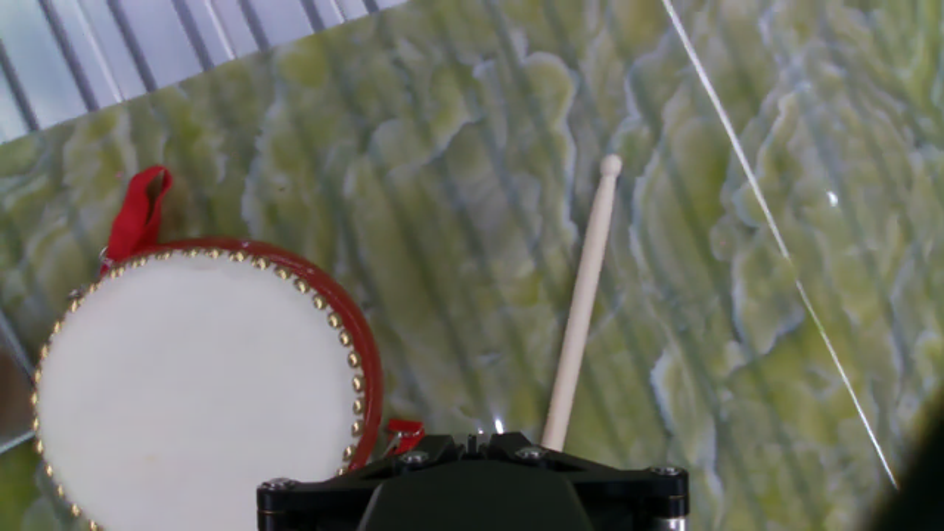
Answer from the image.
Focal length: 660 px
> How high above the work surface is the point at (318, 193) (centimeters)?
0.0
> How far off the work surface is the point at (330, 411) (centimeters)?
11.1
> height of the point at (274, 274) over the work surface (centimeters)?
10.9
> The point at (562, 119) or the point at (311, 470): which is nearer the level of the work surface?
point at (562, 119)
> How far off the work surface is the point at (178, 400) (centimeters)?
11.4
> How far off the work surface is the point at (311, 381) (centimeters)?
11.1
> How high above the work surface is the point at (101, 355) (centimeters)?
11.2
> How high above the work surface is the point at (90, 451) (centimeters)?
11.1
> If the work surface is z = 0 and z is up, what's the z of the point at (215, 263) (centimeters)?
11.1
